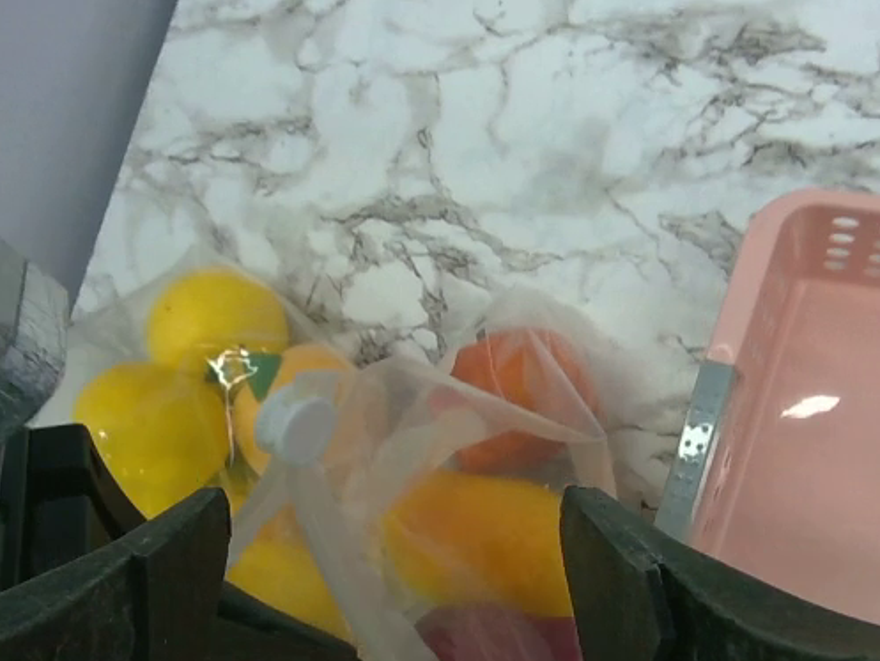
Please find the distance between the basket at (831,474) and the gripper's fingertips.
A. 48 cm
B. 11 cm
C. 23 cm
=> C
